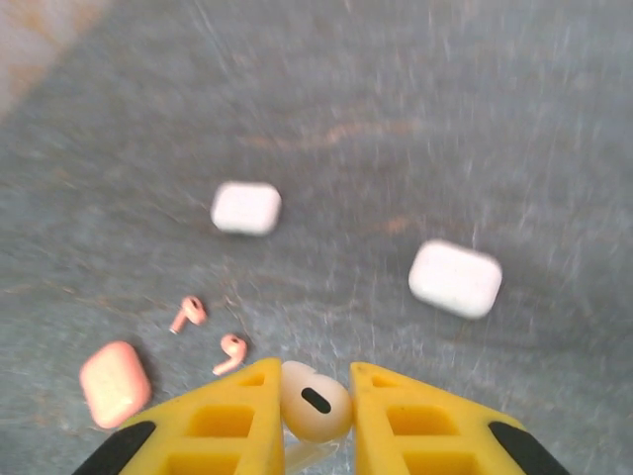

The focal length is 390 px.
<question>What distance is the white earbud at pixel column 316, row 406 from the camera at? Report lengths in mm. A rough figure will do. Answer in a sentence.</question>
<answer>The white earbud at pixel column 316, row 406 sits about 83 mm away.</answer>
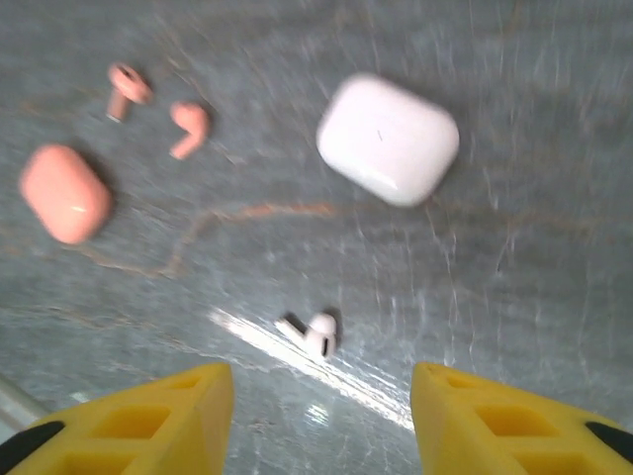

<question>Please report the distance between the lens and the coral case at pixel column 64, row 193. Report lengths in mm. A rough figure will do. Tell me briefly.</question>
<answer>229 mm from the camera.</answer>
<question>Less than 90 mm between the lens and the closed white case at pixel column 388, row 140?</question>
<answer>no</answer>
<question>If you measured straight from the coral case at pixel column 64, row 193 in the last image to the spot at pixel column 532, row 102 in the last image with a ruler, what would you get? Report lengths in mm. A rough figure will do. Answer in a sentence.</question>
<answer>I'd say 255 mm.</answer>
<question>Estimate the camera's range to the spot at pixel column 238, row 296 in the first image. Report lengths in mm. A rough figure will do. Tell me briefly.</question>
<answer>Maybe 319 mm.</answer>
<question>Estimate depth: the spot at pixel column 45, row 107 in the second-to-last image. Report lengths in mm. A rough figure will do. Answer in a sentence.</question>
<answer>It's roughly 499 mm from the lens.</answer>
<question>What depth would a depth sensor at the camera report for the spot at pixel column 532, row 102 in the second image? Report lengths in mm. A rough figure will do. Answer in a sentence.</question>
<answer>I'd estimate 165 mm.</answer>
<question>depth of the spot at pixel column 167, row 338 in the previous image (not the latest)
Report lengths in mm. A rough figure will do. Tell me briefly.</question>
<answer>Looks like 317 mm.</answer>
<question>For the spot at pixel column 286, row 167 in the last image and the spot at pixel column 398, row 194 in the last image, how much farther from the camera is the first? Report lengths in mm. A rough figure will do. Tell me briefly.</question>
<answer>Estimated 34 mm.</answer>
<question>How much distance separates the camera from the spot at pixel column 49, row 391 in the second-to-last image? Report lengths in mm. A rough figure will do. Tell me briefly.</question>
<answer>320 mm or so.</answer>
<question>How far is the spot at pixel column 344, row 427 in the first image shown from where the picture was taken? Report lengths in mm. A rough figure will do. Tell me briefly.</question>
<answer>Roughly 83 mm from the viewpoint.</answer>
